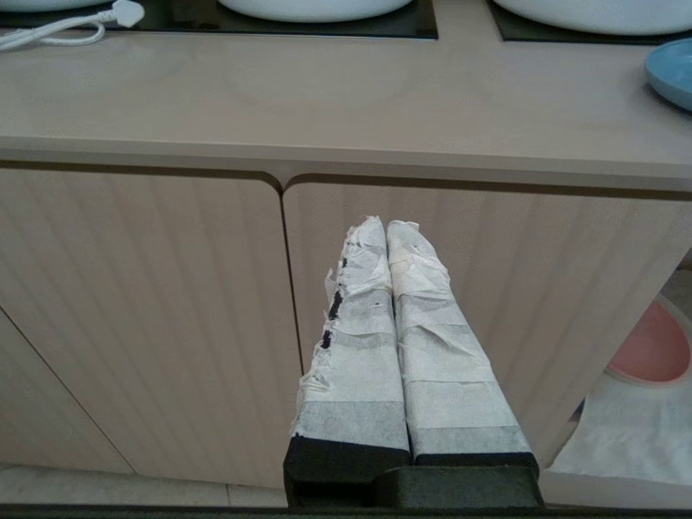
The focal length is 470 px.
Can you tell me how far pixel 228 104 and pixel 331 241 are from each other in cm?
17.7

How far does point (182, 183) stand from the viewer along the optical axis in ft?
1.499

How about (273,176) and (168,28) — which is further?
(168,28)

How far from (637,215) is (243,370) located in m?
0.534

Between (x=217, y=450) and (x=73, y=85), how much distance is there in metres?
0.693

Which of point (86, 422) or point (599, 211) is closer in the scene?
point (599, 211)

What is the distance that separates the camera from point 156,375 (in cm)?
72.4

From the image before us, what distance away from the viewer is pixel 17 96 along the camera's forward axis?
1.642ft

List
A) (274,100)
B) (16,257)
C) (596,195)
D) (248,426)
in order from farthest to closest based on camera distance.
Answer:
1. (248,426)
2. (16,257)
3. (274,100)
4. (596,195)

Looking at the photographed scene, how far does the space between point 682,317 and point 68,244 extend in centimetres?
96.6

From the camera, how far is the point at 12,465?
1.149 metres

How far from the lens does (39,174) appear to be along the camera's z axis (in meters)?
0.464

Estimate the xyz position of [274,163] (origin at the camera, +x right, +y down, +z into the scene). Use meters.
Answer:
(-0.067, -0.090, 0.443)

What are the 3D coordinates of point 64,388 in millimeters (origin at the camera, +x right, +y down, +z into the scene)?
(-479, 221, 793)

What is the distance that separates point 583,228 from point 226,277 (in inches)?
15.08

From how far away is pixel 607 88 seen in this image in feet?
1.670

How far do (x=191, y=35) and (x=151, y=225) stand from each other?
290 mm

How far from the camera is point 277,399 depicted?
74.3cm

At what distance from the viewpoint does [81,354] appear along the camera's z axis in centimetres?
70.3

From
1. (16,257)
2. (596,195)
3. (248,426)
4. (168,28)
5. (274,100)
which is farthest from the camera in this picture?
(248,426)

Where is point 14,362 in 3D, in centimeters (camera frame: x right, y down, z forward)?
(-53.1, 16.6, 74.6)

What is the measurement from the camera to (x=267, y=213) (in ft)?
1.557
